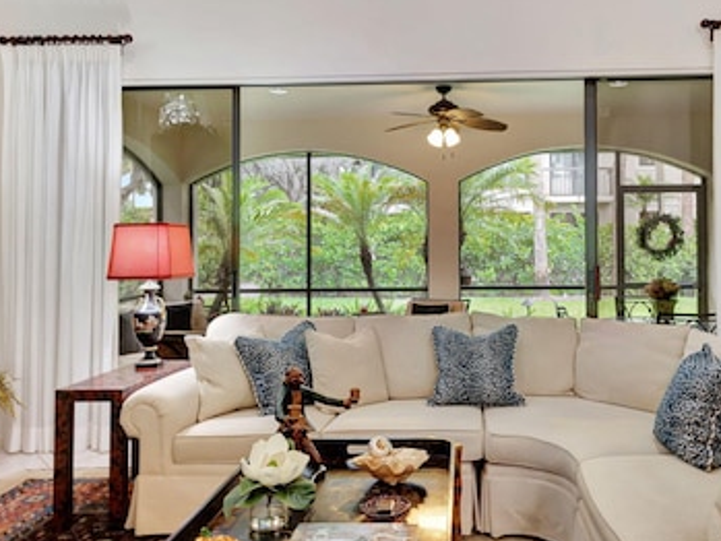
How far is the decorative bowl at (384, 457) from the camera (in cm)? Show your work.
Endpoints: (348, 465), (429, 455)
Physical size ≈ 25.7 cm
Size in pixels = √((429 - 348)² + (465 - 455)²) = 82 px
Focal length ≈ 720 px
Distance from the camera = focal length × physical size / size in pixels = 720 × 25.7 / 82 = 225.7 cm
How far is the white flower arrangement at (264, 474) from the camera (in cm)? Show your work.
Endpoints: (223, 500), (314, 499)
Physical size ≈ 24.6 cm
Size in pixels = √((314 - 223)² + (500 - 499)²) = 91 px
Distance from the camera = focal length × physical size / size in pixels = 720 × 24.6 / 91 = 194.6 cm
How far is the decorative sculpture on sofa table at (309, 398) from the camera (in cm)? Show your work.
Endpoints: (352, 388), (323, 470)
Physical size ≈ 27.7 cm
Size in pixels = √((352 - 323)² + (470 - 388)²) = 87 px
Distance from the camera = focal length × physical size / size in pixels = 720 × 27.7 / 87 = 229.2 cm
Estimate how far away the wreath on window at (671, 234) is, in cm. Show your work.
Endpoints: (636, 236), (685, 236)
Physical size ≈ 30.9 cm
Size in pixels = 685 - 636 = 49 px
Distance from the camera = focal length × physical size / size in pixels = 720 × 30.9 / 49 = 454.0 cm
